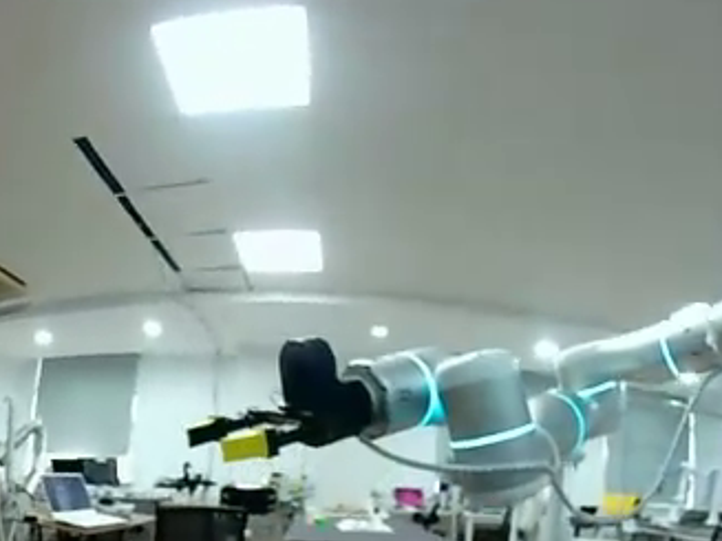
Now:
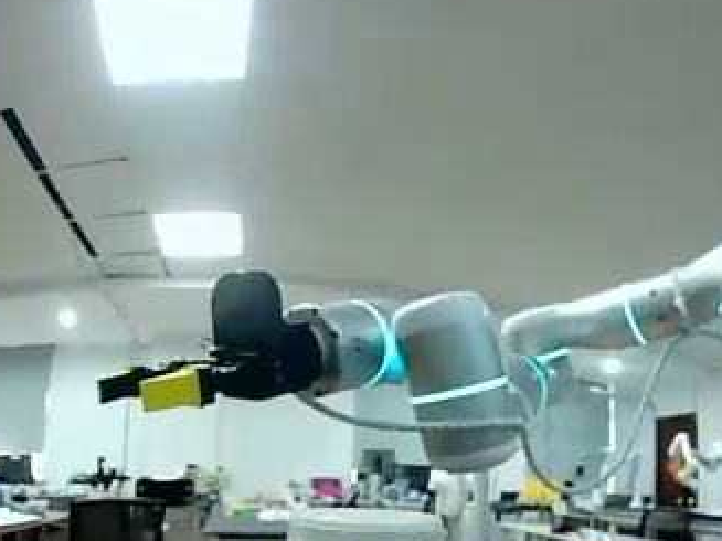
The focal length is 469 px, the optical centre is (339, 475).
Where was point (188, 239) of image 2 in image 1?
[270, 255]
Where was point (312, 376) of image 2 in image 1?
[364, 424]
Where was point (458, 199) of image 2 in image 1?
[528, 216]
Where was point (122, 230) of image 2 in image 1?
[203, 247]
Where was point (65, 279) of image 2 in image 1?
[148, 292]
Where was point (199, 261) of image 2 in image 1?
[281, 275]
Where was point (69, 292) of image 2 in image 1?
[153, 305]
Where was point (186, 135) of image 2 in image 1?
[259, 160]
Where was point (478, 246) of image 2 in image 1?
[551, 261]
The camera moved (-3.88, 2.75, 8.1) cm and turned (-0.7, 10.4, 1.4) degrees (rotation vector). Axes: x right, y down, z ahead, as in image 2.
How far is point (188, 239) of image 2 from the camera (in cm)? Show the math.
Same point in image 1: (270, 255)
Lens distortion: too large to triangulate
Estimated depth ≈ 220.9 cm
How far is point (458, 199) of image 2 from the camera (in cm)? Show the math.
Same point in image 1: (528, 216)
Lens distortion: too large to triangulate
Estimated depth ≈ 192.8 cm
